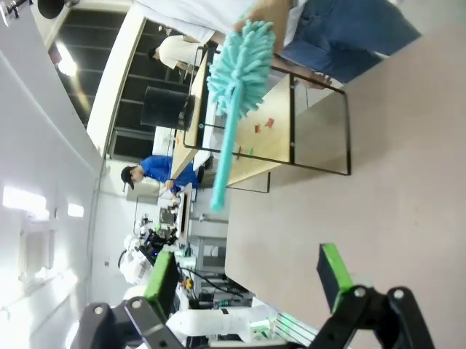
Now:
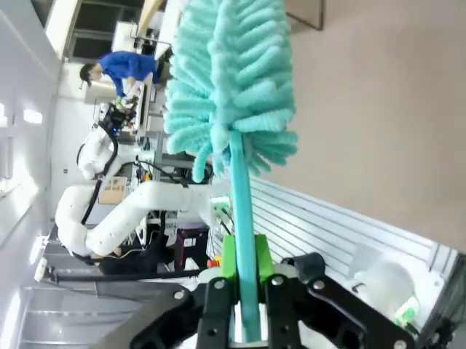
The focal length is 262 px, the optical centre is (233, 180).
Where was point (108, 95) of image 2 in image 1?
[149, 193]
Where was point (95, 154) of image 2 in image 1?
[137, 276]
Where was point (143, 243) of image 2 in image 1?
[183, 346]
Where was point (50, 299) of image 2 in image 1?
out of view
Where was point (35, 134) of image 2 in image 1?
[76, 226]
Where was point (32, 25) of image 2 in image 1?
[73, 124]
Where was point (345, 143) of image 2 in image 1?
hidden
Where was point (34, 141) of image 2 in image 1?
[76, 234]
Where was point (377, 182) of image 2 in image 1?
hidden
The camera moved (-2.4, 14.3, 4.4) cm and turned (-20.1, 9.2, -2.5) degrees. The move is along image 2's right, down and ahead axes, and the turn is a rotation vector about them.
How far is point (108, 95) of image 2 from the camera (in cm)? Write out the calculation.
Match in image 1: (149, 193)
Lens distortion: too large to triangulate
Depth: about 524.5 cm
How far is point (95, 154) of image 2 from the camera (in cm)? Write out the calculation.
Match in image 1: (137, 276)
Lens distortion: too large to triangulate
Depth: about 103.4 cm
